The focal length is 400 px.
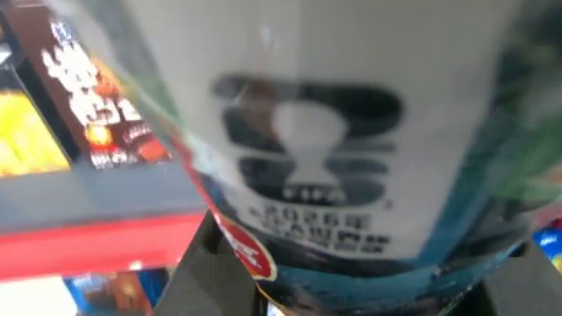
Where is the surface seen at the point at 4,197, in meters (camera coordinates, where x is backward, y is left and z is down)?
(-0.352, 0.226, 0.032)

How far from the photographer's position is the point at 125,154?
0.356m

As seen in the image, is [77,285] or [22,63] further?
[77,285]

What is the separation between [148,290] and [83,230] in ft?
1.200

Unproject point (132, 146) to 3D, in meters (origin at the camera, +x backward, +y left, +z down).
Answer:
(-0.350, 0.123, -0.010)

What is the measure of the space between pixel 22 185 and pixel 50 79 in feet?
0.357

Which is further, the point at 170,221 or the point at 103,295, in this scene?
the point at 103,295

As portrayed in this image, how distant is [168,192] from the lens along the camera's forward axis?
337 mm

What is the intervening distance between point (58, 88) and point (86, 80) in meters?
0.024

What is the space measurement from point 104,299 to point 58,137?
16.27 inches

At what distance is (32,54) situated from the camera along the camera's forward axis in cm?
29.5

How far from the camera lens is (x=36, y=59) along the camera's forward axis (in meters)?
0.297

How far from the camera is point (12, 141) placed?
34.9 centimetres

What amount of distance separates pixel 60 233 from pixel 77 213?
0.018 meters

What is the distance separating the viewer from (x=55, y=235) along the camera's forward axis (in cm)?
32.2

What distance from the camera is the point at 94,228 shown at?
323 mm

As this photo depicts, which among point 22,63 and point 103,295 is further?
point 103,295

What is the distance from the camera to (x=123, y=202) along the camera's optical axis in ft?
1.098

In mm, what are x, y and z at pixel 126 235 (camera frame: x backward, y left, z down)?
(-324, 118, 60)

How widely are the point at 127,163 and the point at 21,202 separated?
0.085 metres

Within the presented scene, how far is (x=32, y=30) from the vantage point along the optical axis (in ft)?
0.932
